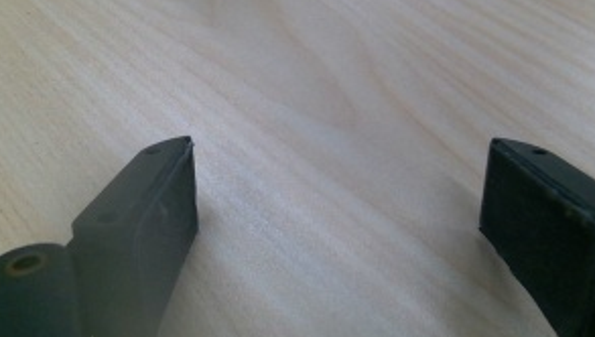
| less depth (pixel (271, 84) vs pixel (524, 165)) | Pixel (524, 165). |
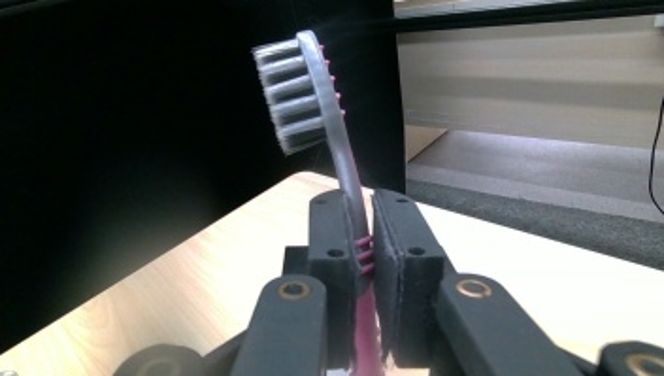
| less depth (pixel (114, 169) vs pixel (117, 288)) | Pixel (117, 288). |
